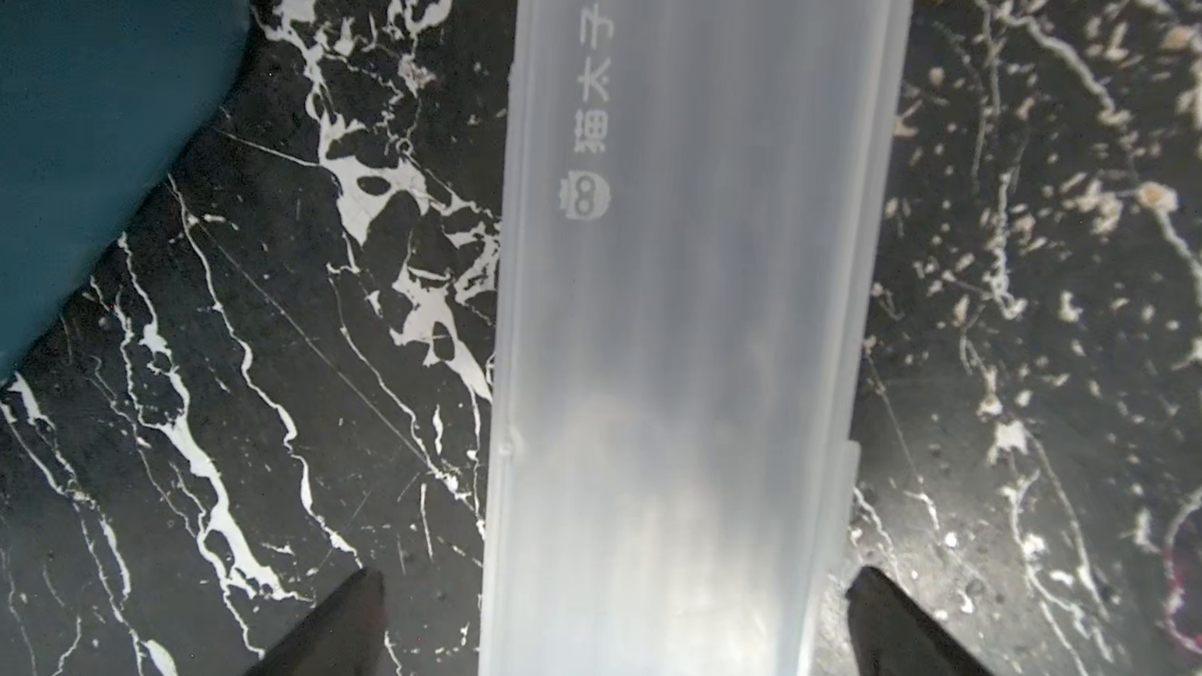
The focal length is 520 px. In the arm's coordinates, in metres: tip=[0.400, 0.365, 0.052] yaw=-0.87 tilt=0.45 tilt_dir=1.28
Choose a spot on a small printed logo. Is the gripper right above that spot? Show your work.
Small printed logo: at (586, 189)
Going straight down, the gripper lands at: (658, 503)
Offset right in the picture ≈ -0.018 m
Offset up in the picture ≈ 0.070 m
Picture right, in the arm's axes = (cos(yaw), sin(yaw)) = (cos(-0.87), sin(-0.87)) = (0.645, -0.764)
Picture up, in the arm's axes = (-sin(yaw), cos(yaw)) = (0.764, 0.645)
Move = offset right · picture right + offset up · picture up = -0.018 · (0.645, -0.764) + 0.070 · (0.764, 0.645) = (0.042, 0.059) m
New position = tip + move = (0.400, 0.365) + (0.042, 0.059) = (0.442, 0.424) m
Length of the move = √(0.042² + 0.059²) = 0.072 m
Lined up (within 0.02 m)? 0.072 ≥ 0.02, so no
